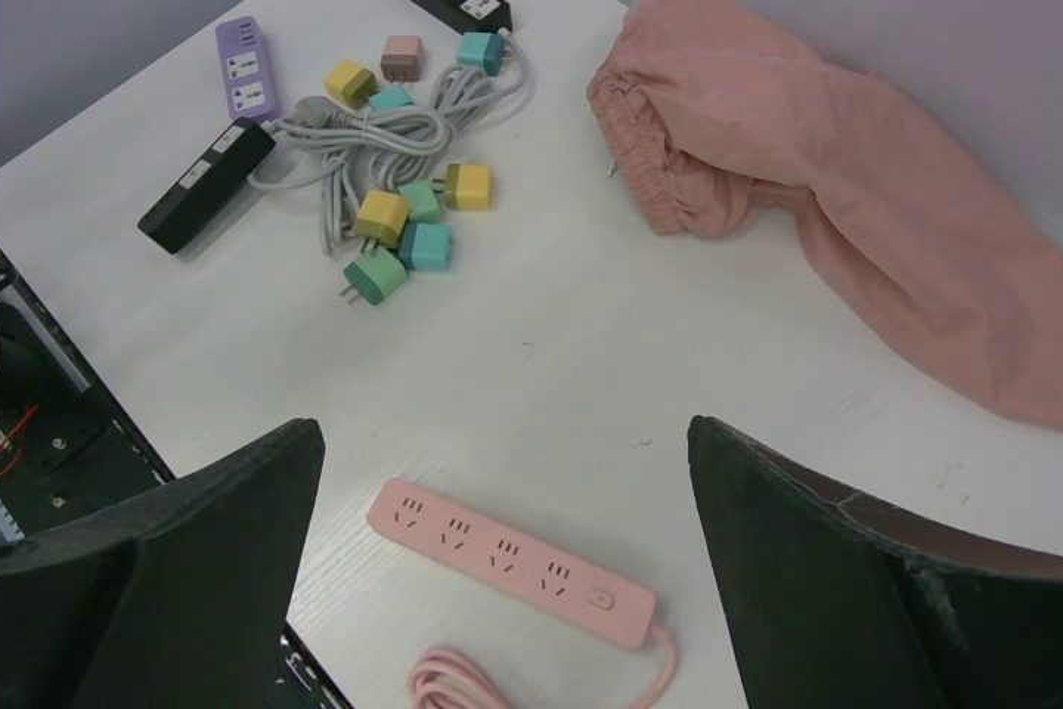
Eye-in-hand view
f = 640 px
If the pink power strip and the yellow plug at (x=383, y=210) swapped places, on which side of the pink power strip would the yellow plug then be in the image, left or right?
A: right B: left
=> A
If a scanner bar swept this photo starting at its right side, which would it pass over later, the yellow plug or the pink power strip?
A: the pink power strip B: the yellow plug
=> B
